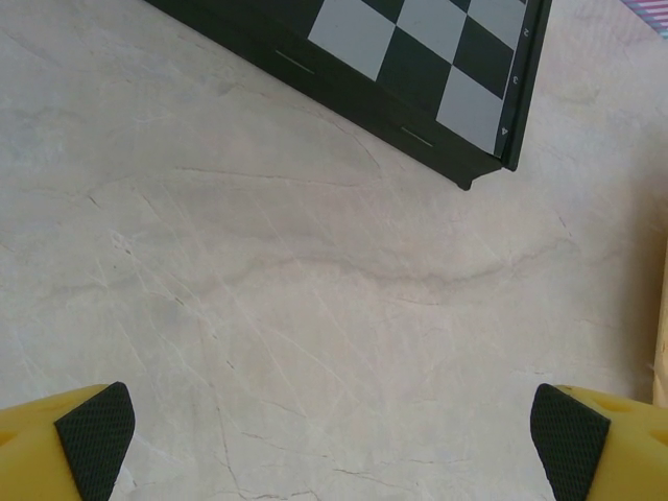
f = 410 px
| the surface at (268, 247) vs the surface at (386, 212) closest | The surface at (268, 247). |
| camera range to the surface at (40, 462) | 0.065 m. |
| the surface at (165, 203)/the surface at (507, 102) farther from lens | The surface at (507, 102). |
